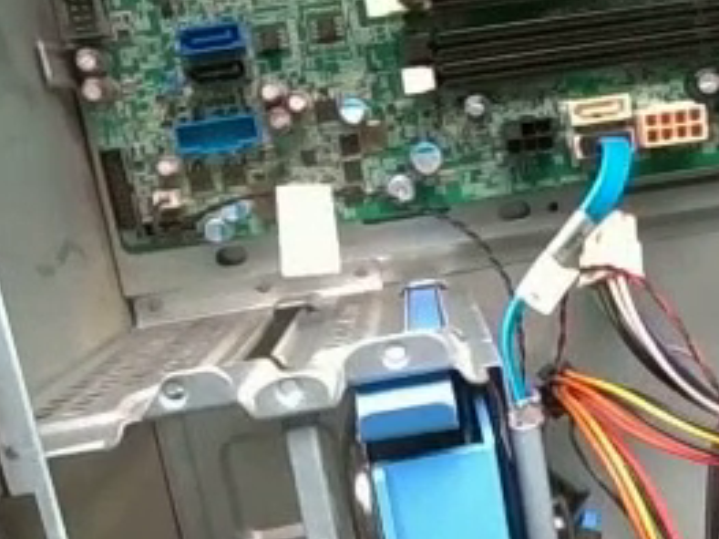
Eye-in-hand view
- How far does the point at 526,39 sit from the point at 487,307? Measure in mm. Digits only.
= 80
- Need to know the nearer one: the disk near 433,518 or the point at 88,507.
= disk near 433,518
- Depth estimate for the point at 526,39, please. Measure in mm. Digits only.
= 308
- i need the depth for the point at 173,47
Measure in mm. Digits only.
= 319
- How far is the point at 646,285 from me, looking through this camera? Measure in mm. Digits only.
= 326
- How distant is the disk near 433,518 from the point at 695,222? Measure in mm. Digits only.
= 184
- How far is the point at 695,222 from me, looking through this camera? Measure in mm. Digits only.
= 333
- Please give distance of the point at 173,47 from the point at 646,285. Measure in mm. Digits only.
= 152
